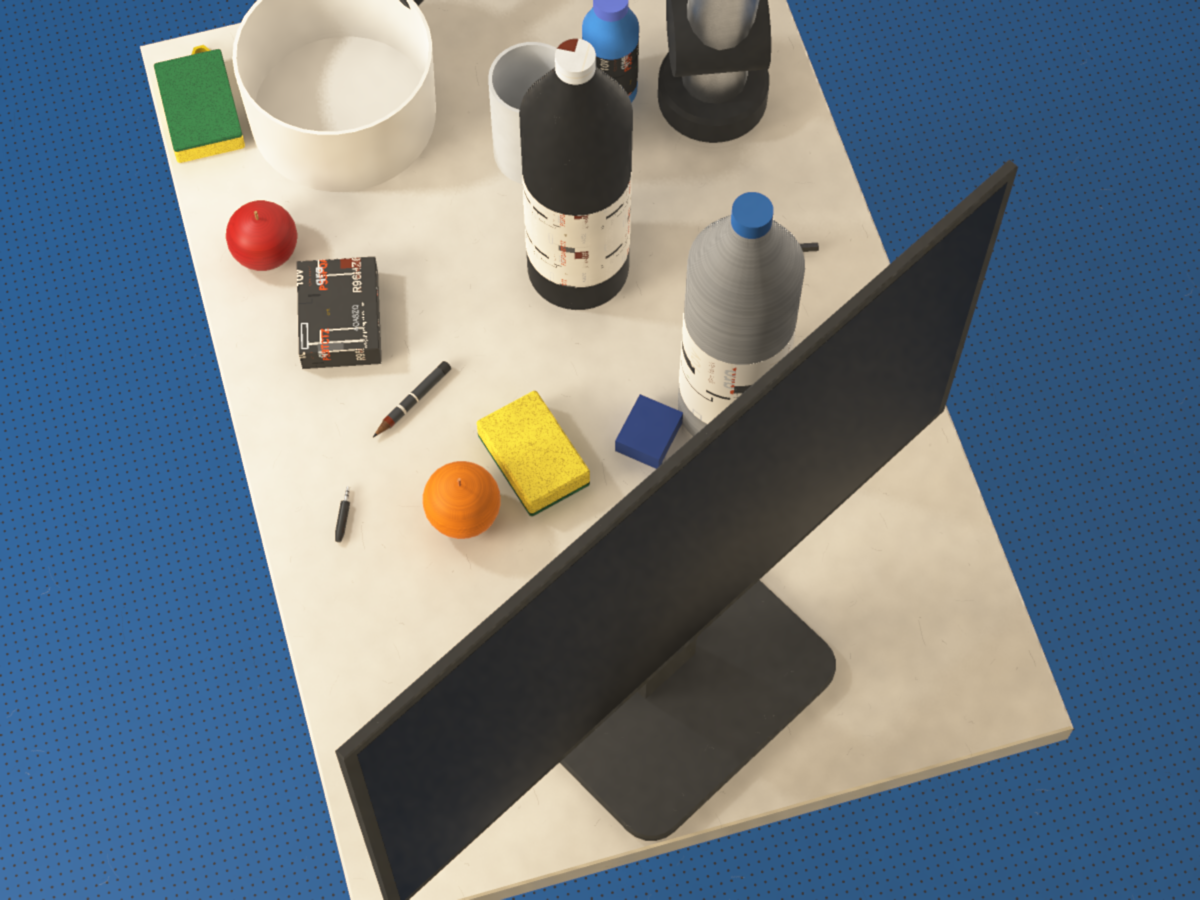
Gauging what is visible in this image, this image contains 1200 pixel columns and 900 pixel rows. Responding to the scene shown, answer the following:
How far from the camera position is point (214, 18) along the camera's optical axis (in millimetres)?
2963

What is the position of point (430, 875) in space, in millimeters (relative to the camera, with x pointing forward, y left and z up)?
(1670, 122, -306)

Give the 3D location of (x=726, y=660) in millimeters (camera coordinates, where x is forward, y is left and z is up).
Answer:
(1836, -100, -166)

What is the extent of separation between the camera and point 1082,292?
2.794 meters

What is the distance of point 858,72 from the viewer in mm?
2929

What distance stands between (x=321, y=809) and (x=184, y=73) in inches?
33.86

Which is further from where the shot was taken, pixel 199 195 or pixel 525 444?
pixel 199 195

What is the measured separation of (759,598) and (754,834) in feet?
2.339

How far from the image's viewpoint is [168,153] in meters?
2.050

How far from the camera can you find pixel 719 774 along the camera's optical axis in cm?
179.6

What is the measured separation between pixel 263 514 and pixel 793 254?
0.498 m

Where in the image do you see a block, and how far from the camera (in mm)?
(648, 431), 1911 mm

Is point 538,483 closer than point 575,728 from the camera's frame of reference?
No

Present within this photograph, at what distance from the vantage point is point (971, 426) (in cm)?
271.7

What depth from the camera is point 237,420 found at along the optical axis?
1.937 metres

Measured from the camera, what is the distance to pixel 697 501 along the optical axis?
4.951 ft

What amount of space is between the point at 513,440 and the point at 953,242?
0.497 m

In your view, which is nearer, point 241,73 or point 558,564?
point 558,564

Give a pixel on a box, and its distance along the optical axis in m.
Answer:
[338, 312], 1.949 m
